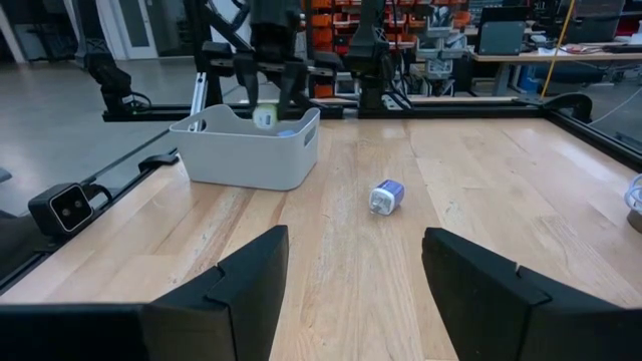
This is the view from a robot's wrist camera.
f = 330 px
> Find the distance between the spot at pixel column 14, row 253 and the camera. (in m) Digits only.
0.37
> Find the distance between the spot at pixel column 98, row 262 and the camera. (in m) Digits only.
0.33
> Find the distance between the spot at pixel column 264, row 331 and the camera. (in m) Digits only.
0.08
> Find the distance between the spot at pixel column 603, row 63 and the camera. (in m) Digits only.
2.82
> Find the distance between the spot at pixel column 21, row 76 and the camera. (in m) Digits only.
5.00
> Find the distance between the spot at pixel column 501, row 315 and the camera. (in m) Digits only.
0.06
